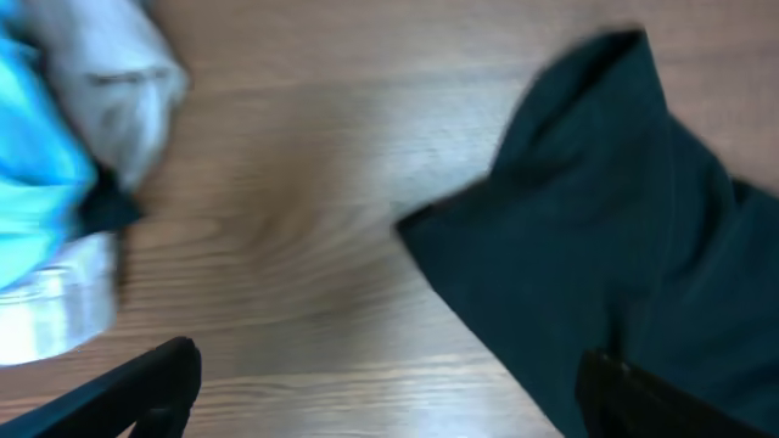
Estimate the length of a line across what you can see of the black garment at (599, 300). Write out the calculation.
True size ≈ 22.8 cm
Edge pixels: (511, 371), (745, 185)
Size in pixels = √((745 − 511)² + (371 − 185)²) = 299 px
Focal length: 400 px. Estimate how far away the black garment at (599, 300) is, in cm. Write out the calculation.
Depth = focal length × true size ÷ size in pixels = 400 × 22.8 ÷ 299 = 30.5 cm
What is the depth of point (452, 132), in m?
0.287
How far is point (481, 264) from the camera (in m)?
0.298
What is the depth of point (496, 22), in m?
0.280
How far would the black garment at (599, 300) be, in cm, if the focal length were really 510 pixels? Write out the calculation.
Depth = focal length × true size ÷ size in pixels = 510 × 22.8 ÷ 299 = 38.9 cm
